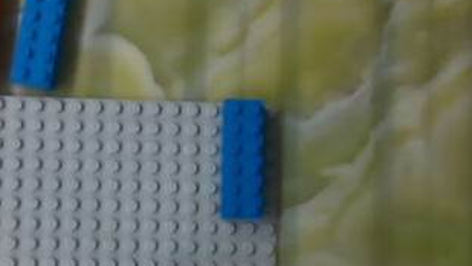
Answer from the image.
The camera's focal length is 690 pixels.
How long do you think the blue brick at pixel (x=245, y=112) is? 1.8 in
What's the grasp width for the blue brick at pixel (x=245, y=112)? 0.6 in
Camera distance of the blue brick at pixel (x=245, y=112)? 10.8 in
